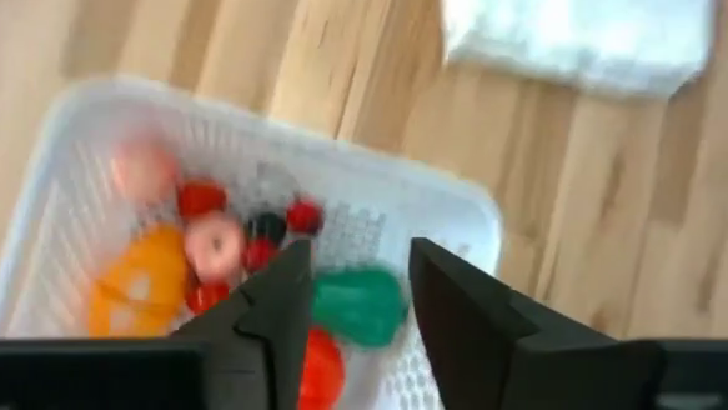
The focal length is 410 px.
Q: The gripper must shift which way to line up with the red ball at pixel 262,248, left or right?
A: Left
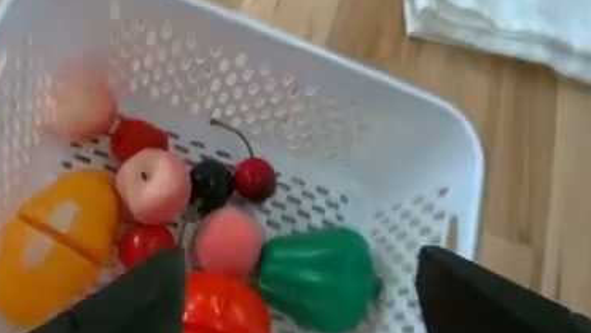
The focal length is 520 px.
Q: The gripper must shift which way to line up with the thin stem at pixel 214,121, left or right?
A: Left
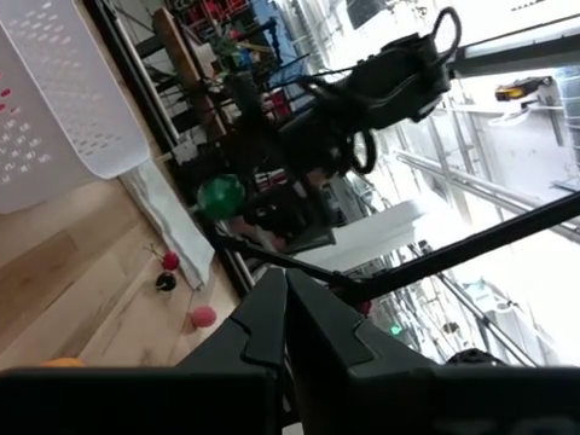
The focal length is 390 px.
Q: The gripper must shift which way to line up with the pink ball at pixel 202,315, left or right?
A: Left
